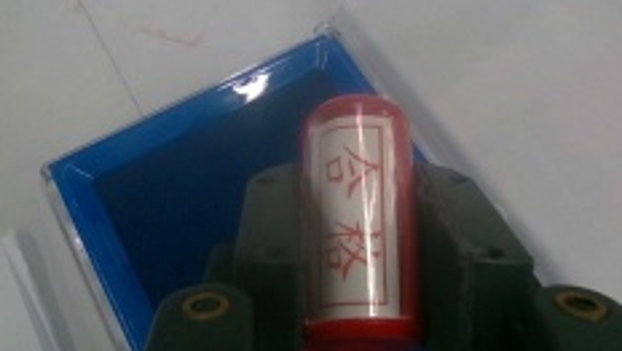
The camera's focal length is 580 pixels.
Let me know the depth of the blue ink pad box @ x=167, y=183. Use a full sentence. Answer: Looking through the camera, the blue ink pad box @ x=167, y=183 is about 14.2 centimetres away.
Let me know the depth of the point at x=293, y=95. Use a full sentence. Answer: Looking through the camera, the point at x=293, y=95 is about 15.4 centimetres away.
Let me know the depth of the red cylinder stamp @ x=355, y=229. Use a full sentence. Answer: Looking through the camera, the red cylinder stamp @ x=355, y=229 is about 9.4 centimetres away.
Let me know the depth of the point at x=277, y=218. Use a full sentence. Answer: Looking through the camera, the point at x=277, y=218 is about 8.9 centimetres away.
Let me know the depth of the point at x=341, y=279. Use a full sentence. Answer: Looking through the camera, the point at x=341, y=279 is about 9.2 centimetres away.
